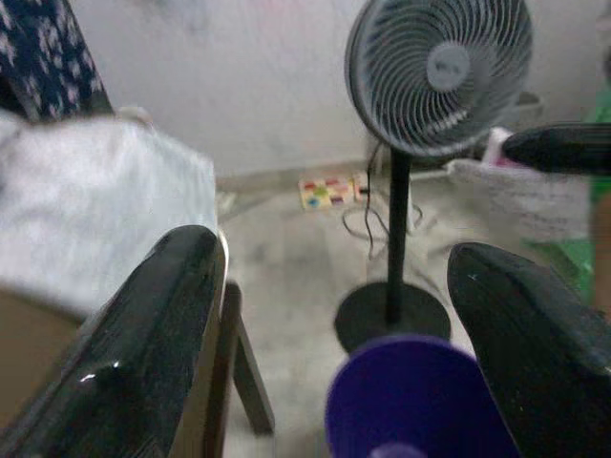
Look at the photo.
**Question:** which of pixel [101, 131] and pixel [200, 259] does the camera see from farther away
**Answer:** pixel [101, 131]

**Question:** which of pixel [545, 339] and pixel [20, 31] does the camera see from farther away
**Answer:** pixel [20, 31]

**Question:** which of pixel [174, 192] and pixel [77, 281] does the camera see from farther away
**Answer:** pixel [174, 192]

